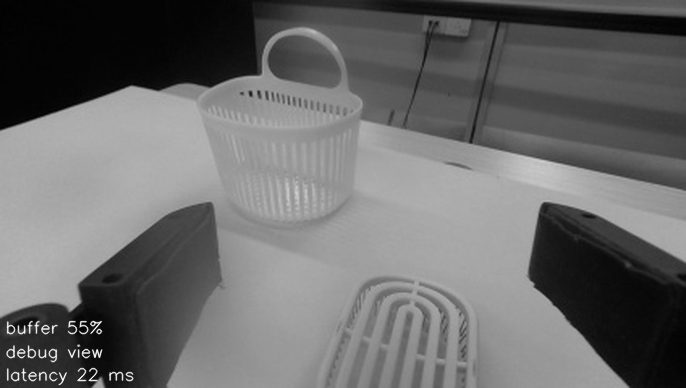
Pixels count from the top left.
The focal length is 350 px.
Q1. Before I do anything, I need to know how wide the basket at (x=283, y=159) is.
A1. 12.9 centimetres

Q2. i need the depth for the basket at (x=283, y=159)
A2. 26.1 centimetres

